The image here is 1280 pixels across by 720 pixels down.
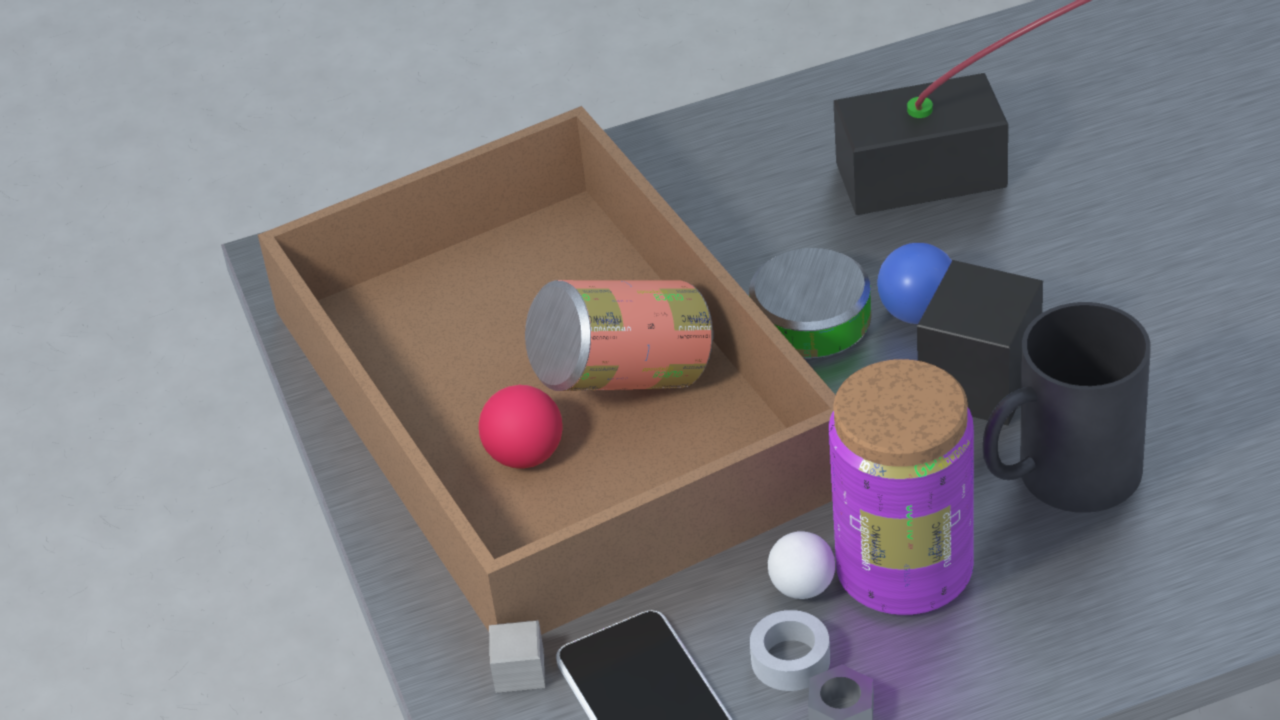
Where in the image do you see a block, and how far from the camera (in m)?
[516, 656], 1.644 m

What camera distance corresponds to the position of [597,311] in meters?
1.752

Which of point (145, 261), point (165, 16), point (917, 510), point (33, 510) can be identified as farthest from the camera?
point (165, 16)

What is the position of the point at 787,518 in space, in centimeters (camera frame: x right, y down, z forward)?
(9.7, 10.4, 174.7)

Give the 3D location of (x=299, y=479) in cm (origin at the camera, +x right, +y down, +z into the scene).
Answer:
(-34.3, 12.1, 268.3)

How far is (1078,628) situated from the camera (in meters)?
1.662

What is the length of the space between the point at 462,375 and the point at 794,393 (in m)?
0.251

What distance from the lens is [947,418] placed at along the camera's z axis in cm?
159.4

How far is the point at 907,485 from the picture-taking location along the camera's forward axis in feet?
5.226

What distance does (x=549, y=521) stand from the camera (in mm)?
1763

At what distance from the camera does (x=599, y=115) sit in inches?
120.71

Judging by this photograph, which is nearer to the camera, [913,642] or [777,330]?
[913,642]

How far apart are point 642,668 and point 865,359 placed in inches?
12.38

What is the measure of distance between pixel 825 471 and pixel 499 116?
4.656 feet

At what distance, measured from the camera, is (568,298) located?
1757mm

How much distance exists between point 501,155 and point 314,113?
47.73 inches

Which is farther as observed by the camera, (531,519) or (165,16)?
(165,16)

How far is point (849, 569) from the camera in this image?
1673mm
